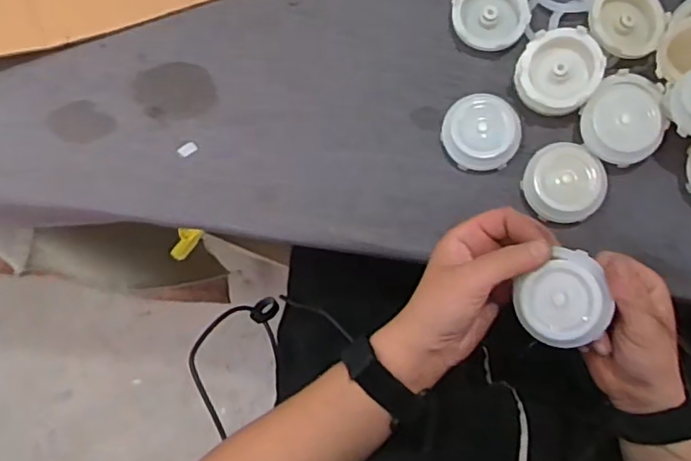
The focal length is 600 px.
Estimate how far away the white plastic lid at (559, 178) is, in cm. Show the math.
Endpoints: (520, 183), (607, 183)
Actual size ≈ 6.4 cm
Apparent size = 607 − 520 = 87 px
Depth = focal length × actual size / apparent size = 600 × 6.4 / 87 = 44.1 cm
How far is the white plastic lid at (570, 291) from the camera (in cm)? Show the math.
Endpoints: (512, 301), (614, 301)
Actual size ≈ 6.3 cm
Apparent size = 614 − 512 = 102 px
Depth = focal length × actual size / apparent size = 600 × 6.3 / 102 = 37.1 cm
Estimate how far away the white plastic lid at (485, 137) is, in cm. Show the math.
Endpoints: (440, 133), (522, 133)
Actual size ≈ 6.2 cm
Apparent size = 522 − 440 = 82 px
Depth = focal length × actual size / apparent size = 600 × 6.2 / 82 = 45.4 cm
